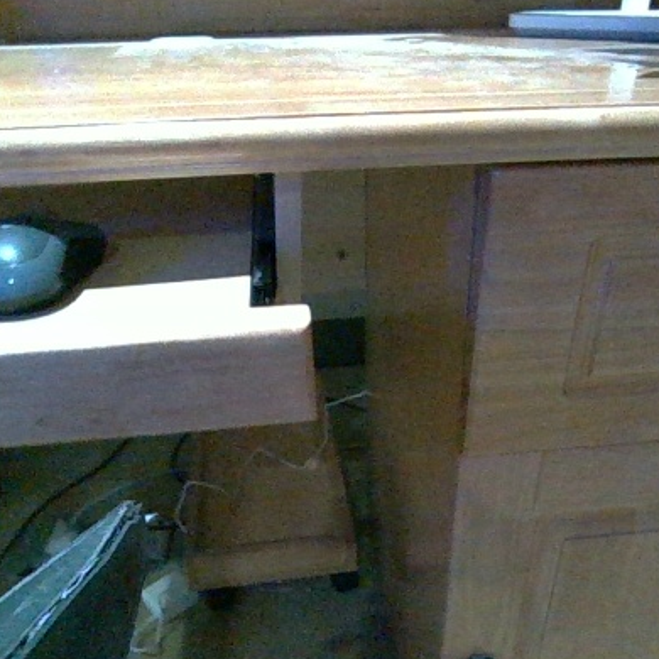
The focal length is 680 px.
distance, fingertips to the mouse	0.27 m
